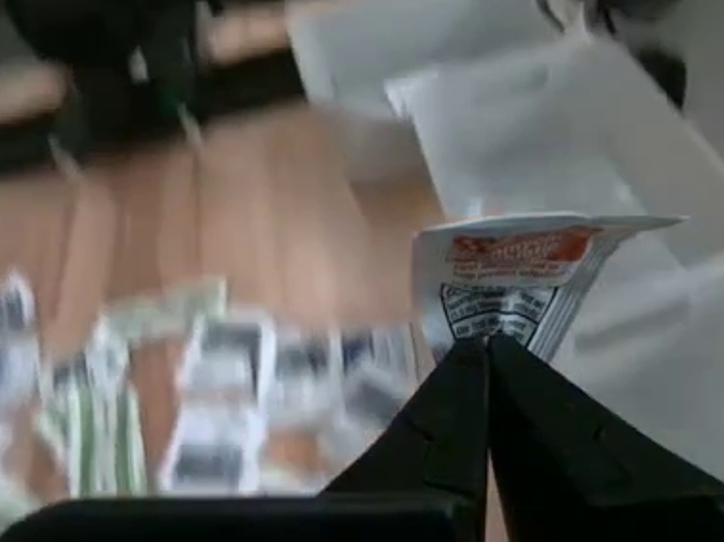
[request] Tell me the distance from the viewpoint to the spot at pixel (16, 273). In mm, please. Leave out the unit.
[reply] 477
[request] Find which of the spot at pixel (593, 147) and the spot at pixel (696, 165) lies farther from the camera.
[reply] spot at pixel (593, 147)
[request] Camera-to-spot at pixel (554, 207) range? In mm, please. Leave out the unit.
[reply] 399
